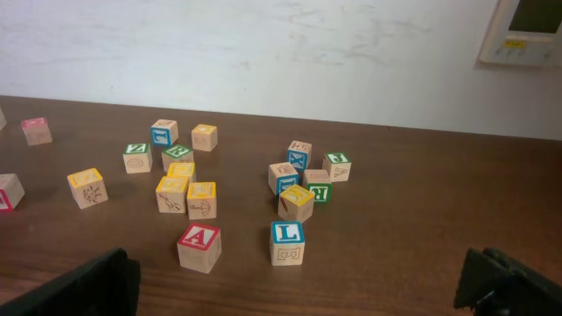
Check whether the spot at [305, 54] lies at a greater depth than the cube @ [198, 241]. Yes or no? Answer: Yes
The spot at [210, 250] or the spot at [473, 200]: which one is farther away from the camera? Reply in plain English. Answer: Of the spot at [210, 250] and the spot at [473, 200], the one with the larger depth is the spot at [473, 200].
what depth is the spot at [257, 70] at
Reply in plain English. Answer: Relative to the camera, the spot at [257, 70] sits at a depth of 23.2 in.
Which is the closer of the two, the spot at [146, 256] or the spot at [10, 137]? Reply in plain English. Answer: Comparing the spot at [146, 256] with the spot at [10, 137], the nearer to the camera is the spot at [146, 256].
